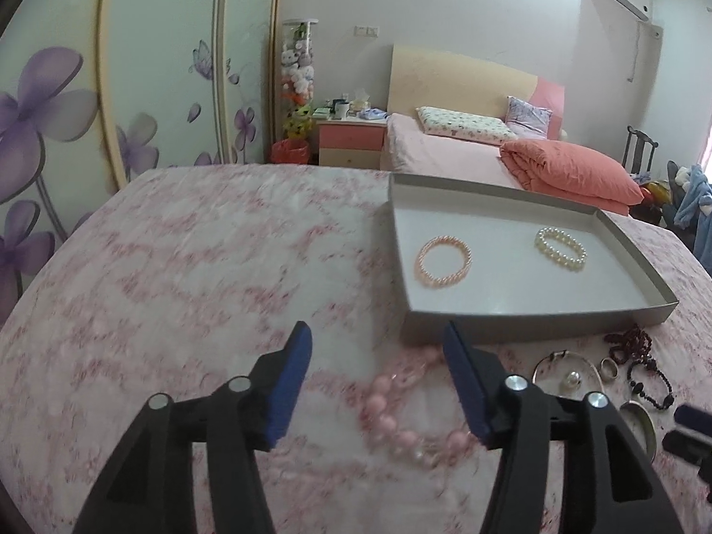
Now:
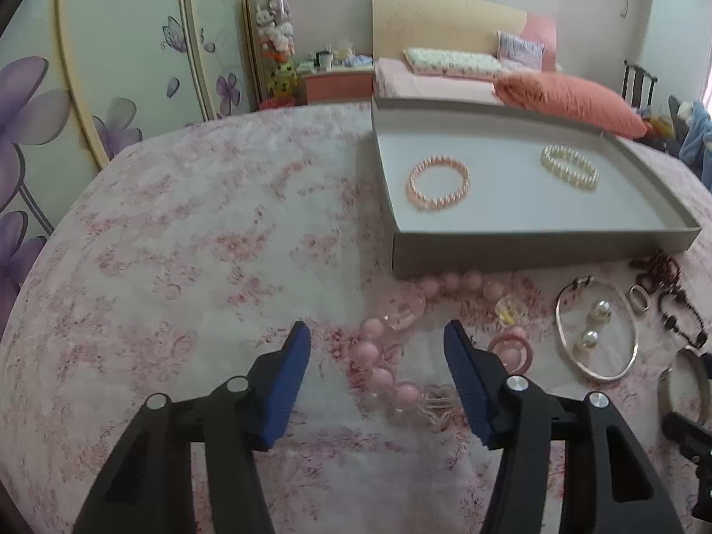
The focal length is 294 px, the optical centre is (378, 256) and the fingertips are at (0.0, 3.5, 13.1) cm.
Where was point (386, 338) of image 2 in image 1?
[392, 393]
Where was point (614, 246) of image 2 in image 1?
[592, 322]
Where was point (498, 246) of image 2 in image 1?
[488, 326]
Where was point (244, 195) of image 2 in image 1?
[269, 250]
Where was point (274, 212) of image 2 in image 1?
[298, 273]
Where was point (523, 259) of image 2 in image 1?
[509, 336]
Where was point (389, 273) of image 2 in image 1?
[397, 340]
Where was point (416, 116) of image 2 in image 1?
[428, 194]
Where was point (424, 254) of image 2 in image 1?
[428, 327]
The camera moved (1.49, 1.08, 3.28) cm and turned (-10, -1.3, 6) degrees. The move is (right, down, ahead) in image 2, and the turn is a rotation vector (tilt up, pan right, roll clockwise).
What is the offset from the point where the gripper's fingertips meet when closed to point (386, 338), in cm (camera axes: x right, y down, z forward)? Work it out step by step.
In image 1: (392, 393)
Lens distortion: too large to triangulate
Depth by eye ≈ 13.8 cm
Right of the camera ≈ 0.4 cm
Down from the camera ≈ 4.0 cm
From the fingertips = (right, down, depth) − fingertips = (0.4, 4.0, 13.8) − (0.0, 3.5, 13.1) = (0.4, 0.5, 0.7) cm
Between the fingers? maybe
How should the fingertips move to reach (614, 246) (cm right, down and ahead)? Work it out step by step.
In image 1: (592, 322)
Lens distortion: too large to triangulate
Depth by eye ≈ 15.3 cm
Right of the camera ≈ 16.2 cm
Down from the camera ≈ -0.7 cm
From the fingertips = (right, down, depth) − fingertips = (16.2, -0.7, 15.3) − (0.0, 3.5, 13.1) = (16.2, -4.2, 2.2) cm
Between the fingers? no
